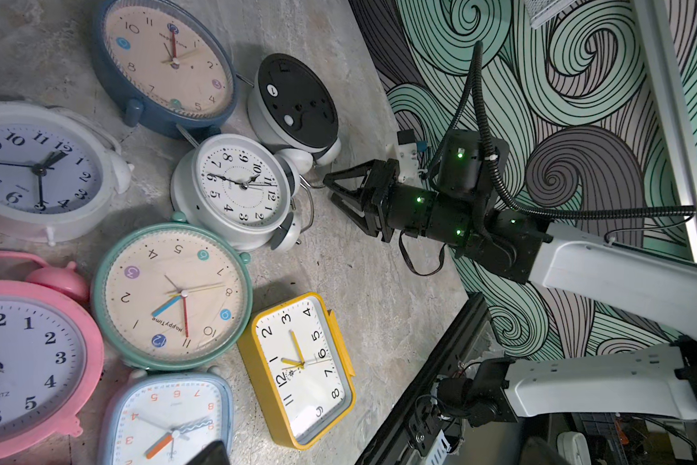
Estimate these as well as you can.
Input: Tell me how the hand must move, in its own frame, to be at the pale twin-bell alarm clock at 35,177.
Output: 25.5 cm to the left, 4.7 cm up, 17.2 cm forward
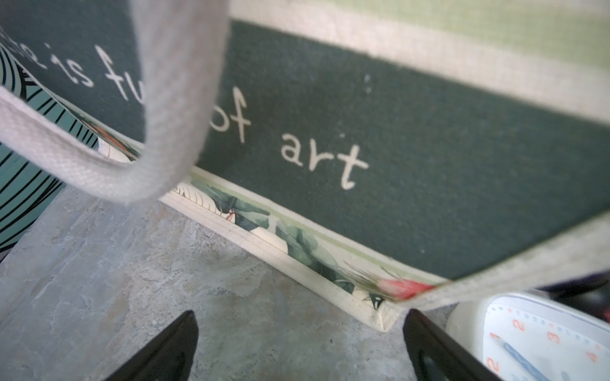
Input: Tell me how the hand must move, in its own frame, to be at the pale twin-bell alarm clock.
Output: 13.0 cm to the right, 3.4 cm down, 1.1 cm forward
